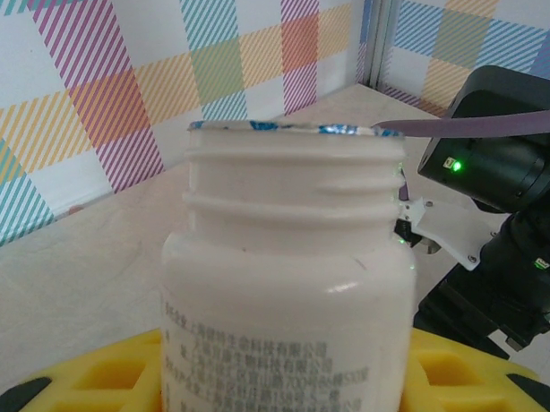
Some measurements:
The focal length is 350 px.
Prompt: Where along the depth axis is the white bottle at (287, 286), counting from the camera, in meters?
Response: approximately 0.048 m

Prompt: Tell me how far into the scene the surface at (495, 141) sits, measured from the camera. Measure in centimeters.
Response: approximately 18.4 cm

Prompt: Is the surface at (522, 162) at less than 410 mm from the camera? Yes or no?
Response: yes

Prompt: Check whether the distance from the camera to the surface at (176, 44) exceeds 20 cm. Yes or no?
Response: yes

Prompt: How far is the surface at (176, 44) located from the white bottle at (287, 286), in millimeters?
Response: approximately 528 mm

